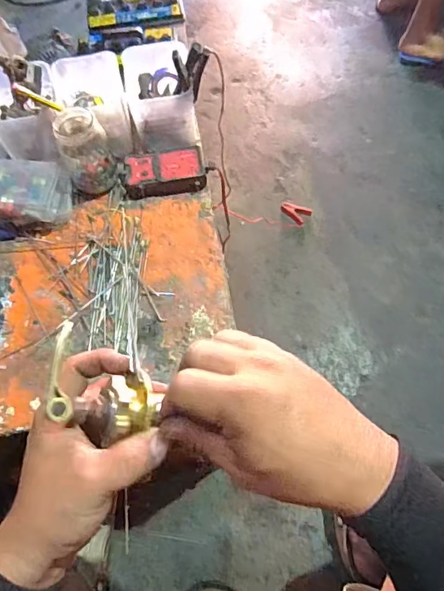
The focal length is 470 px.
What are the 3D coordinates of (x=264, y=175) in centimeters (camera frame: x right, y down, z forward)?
(11.2, -31.7, 124.9)

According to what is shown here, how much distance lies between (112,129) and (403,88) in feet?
3.58

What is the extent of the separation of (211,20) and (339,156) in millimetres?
666

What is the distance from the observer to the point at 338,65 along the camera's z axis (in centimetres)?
144.0

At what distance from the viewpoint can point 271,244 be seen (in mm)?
1151

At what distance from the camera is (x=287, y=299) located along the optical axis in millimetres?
1083

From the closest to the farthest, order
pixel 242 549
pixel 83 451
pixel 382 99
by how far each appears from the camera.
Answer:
pixel 83 451 → pixel 242 549 → pixel 382 99

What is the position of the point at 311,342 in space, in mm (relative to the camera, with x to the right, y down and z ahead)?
(196, 102, 1035)

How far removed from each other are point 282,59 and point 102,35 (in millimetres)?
563

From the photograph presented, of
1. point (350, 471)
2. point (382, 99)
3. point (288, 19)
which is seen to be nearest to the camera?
point (350, 471)

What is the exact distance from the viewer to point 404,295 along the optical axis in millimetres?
1078

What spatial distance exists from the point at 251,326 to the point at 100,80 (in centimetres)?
59.2

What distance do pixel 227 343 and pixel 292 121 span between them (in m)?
1.16

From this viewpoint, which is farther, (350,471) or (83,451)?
(83,451)

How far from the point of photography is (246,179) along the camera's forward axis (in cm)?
122.7

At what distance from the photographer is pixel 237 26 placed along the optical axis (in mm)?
1530

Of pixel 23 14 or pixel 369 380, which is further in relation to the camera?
pixel 23 14

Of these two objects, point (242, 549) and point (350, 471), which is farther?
point (242, 549)

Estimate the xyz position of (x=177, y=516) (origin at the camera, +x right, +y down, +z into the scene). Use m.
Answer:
(-0.084, 0.422, 0.905)

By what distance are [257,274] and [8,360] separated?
66.4 centimetres

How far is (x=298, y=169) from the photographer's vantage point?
1.27 m

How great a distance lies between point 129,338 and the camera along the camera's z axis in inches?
21.84

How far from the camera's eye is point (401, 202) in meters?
1.19
